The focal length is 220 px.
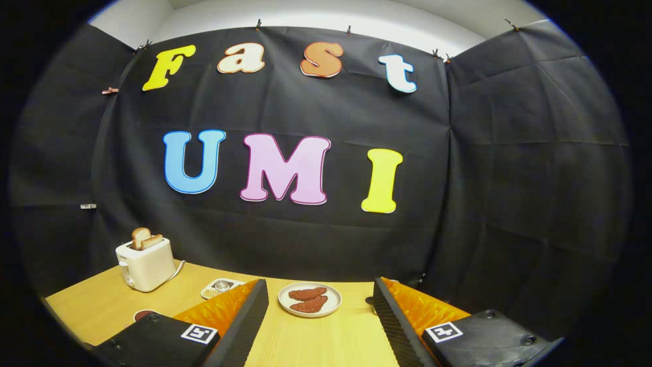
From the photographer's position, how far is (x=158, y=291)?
46.1 centimetres

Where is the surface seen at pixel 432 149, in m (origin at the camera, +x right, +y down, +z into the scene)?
(0.511, -0.194, 0.940)

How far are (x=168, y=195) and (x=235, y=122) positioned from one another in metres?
0.48

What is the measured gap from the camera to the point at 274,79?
84.7cm

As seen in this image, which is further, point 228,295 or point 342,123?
point 342,123

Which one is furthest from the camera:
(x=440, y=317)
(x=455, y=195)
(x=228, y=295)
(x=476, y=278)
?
(x=455, y=195)

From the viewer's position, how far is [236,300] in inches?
4.04

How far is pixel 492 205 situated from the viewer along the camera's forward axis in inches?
27.32

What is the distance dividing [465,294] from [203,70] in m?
1.72

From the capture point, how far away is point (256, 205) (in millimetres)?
827

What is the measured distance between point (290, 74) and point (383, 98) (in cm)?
44.6

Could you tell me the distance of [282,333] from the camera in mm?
414

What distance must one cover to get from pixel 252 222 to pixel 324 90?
0.71 metres

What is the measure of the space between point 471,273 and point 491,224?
0.26 metres

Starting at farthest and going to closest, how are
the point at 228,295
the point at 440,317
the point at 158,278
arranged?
the point at 158,278 → the point at 228,295 → the point at 440,317

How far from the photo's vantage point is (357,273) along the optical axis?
2.878 ft

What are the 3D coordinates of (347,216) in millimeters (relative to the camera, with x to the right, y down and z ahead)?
(88, 154, 873)

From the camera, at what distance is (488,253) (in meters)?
0.65

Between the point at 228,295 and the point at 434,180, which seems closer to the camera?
the point at 228,295

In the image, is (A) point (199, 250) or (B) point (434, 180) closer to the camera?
(A) point (199, 250)

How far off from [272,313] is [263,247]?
0.37 m

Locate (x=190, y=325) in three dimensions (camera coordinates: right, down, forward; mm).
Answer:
(-60, 71, 60)

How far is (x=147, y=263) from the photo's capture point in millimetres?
444
